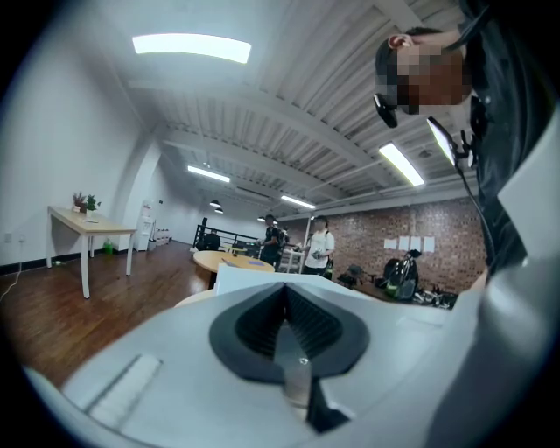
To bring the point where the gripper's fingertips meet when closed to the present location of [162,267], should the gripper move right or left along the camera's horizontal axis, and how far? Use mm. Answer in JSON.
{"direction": "left", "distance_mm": 2422}

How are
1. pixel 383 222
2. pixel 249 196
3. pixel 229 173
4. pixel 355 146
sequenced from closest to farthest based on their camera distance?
pixel 355 146
pixel 383 222
pixel 229 173
pixel 249 196

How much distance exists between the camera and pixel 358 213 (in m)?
3.426

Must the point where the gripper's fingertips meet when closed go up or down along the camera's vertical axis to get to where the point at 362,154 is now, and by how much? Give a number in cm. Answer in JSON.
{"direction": "up", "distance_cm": 115.8}

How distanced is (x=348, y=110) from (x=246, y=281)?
2.155 m

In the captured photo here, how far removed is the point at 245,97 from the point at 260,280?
1.886 metres

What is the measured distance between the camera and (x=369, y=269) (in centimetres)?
268.4

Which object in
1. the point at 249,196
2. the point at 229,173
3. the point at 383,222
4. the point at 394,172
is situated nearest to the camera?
the point at 394,172

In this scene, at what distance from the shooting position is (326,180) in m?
3.405

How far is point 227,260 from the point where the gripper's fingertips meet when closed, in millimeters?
1534

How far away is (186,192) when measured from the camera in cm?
433.9

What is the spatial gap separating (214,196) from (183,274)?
315.3 cm

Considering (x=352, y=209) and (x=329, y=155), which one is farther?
(x=352, y=209)

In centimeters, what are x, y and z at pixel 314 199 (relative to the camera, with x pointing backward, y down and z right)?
(-485.1, -67.7, 131.2)

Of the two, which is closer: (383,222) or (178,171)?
(383,222)

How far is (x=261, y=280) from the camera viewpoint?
1.226 feet

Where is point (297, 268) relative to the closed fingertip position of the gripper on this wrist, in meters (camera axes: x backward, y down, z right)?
(-4.331, 1.727, 0.631)

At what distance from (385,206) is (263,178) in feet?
11.445

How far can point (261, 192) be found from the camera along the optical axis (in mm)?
4618

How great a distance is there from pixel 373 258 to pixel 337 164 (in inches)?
92.32

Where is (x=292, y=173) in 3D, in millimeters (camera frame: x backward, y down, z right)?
(-3106, -1077, 314)

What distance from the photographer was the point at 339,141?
1729mm

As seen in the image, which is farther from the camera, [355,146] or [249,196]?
[249,196]

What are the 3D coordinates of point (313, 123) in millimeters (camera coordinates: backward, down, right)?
(-1572, -1307, 470)

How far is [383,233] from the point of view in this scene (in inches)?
102.73

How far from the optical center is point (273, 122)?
6.115 feet

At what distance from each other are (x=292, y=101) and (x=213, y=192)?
163.83 inches
